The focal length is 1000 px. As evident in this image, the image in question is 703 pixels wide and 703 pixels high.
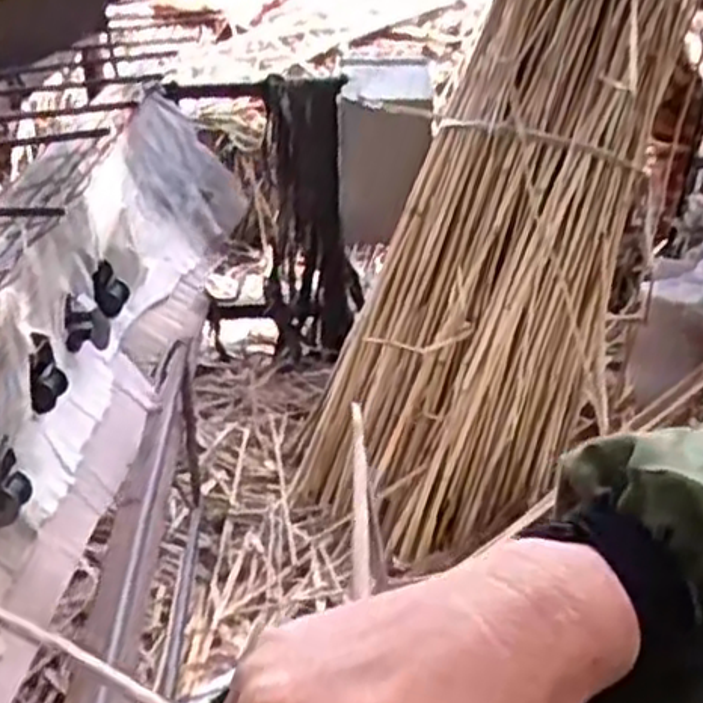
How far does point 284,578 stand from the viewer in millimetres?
1717

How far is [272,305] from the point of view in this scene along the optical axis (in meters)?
2.346

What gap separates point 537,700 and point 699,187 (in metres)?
2.522

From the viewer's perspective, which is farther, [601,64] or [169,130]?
[601,64]

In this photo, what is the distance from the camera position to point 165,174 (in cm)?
177.7

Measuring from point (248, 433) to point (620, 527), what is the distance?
1840 mm

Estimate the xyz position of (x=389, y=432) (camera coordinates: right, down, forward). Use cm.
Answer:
(6.8, 14.2, 178.6)

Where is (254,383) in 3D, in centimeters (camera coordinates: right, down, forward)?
(-21.7, 7.1, 224.0)

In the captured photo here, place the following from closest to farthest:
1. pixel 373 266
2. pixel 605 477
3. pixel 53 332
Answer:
pixel 605 477 → pixel 53 332 → pixel 373 266

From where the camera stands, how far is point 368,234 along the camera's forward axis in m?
2.291

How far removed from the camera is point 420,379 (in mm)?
1796

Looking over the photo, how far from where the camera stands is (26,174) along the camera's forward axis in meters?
1.191

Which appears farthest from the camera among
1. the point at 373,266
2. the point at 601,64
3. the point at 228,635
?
the point at 373,266

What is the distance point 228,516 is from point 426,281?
0.570m

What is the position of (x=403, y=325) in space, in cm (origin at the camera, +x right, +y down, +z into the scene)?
(9.2, -4.8, 178.7)

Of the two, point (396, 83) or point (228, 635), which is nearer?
point (228, 635)

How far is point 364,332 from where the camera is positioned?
5.833 ft

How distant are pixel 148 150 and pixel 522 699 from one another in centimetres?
159.3

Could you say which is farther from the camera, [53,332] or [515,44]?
[515,44]

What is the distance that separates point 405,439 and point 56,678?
2.239 feet

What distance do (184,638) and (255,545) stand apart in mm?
257

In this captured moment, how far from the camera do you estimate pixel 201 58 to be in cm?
275.0

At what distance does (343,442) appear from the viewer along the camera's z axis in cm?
191.3
